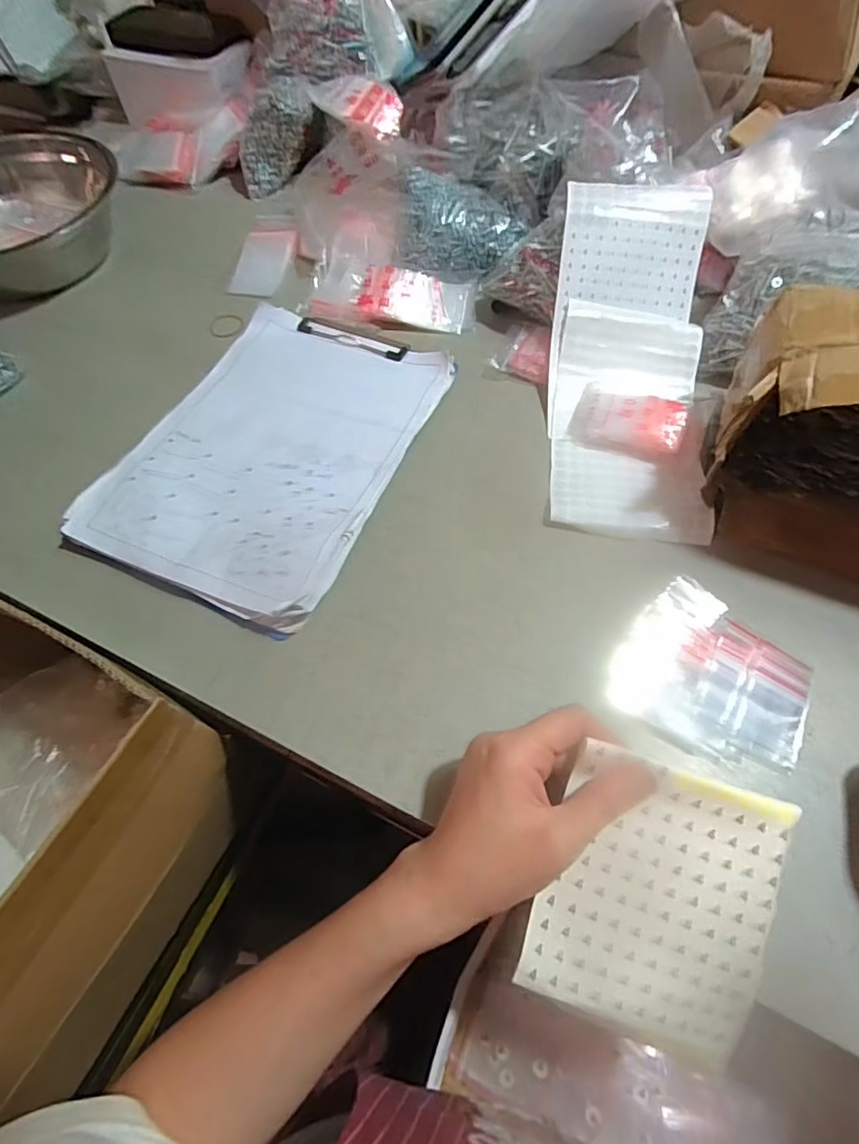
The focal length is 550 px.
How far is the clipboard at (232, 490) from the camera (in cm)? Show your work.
Edge pixels: (332, 327), (176, 587)
True span ~ 25.3 cm
Apparent span = sqrt((332 - 176)**2 + (587 - 327)**2) = 303 px
Depth = focal length * true span / apparent span = 550 * 25.3 / 303 = 45.9 cm
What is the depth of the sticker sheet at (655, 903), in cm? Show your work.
Edge pixels: (698, 776), (621, 1031)
True span ~ 14.2 cm
Apparent span = sqrt((698 - 621)**2 + (1031 - 776)**2) = 266 px
Depth = focal length * true span / apparent span = 550 * 14.2 / 266 = 29.4 cm
